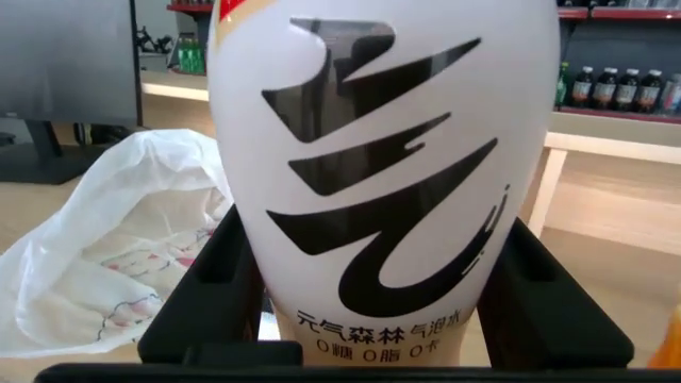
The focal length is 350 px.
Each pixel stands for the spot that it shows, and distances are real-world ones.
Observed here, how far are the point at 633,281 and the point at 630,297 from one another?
3.6 centimetres

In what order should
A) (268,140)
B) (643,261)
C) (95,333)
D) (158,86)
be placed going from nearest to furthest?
1. (268,140)
2. (95,333)
3. (643,261)
4. (158,86)

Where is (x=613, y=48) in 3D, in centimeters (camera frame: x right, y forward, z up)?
(119.3, 150.8, 62.6)

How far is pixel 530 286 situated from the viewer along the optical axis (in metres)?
0.077

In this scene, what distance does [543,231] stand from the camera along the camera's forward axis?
0.543 meters

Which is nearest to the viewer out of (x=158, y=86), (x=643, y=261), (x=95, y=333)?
(x=95, y=333)

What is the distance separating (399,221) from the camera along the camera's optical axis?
6.3 cm

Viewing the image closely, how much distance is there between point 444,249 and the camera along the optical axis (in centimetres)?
6.8

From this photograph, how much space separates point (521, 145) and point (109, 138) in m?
1.027

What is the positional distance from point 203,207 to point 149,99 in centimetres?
39.6

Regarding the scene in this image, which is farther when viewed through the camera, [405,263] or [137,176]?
[137,176]

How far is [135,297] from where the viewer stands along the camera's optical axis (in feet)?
1.310

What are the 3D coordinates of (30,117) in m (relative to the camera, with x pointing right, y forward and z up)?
(-0.640, 0.717, 0.154)

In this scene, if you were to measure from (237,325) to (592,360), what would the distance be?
0.220 feet

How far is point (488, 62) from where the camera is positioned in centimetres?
5.3

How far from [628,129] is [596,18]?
1.377 m

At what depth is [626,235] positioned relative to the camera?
50.0 cm

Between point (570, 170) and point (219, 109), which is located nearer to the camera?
point (219, 109)

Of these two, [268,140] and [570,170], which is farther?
[570,170]

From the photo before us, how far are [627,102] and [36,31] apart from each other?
191.1 centimetres

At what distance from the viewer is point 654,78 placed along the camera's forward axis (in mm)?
1366

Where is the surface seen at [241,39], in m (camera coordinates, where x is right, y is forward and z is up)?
(-0.016, 0.056, 0.025)

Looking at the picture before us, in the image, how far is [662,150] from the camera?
14.60 inches
